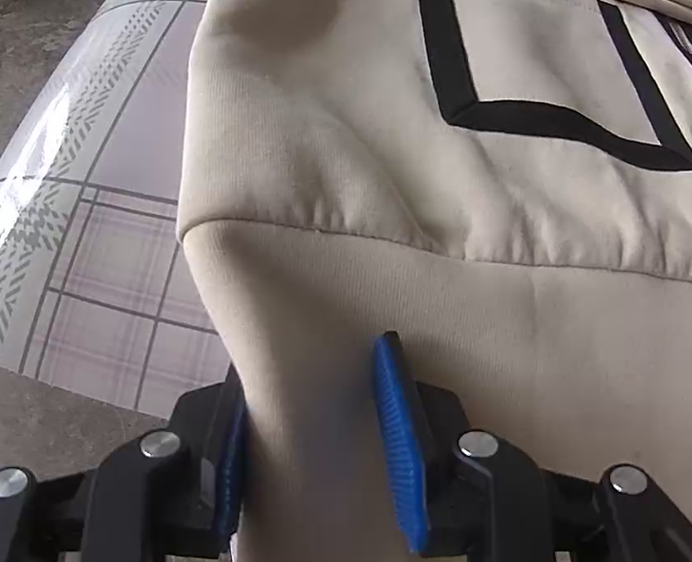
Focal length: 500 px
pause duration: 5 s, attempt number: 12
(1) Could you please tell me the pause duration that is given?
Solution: It is 5 seconds.
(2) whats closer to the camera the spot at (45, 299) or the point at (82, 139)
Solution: The spot at (45, 299).
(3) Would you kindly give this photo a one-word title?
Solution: Fabric
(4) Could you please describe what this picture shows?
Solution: A black gripper with blue pads is positioned around the edge of a beige fabric item with black trim, which lies over a glossy plaid-patterned sheet on a grey surface.
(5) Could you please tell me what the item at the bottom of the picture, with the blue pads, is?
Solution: It is a black gripper with two jaws that have blue ridged pads.
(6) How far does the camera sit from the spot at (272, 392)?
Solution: 10.2 centimetres.
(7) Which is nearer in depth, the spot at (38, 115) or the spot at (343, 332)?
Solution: The spot at (343, 332).
